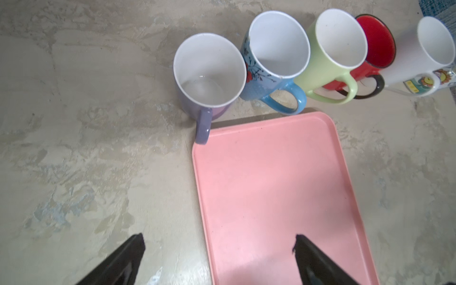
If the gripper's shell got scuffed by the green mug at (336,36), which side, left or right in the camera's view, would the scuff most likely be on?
Right
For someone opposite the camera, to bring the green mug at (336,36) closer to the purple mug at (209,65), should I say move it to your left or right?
Right
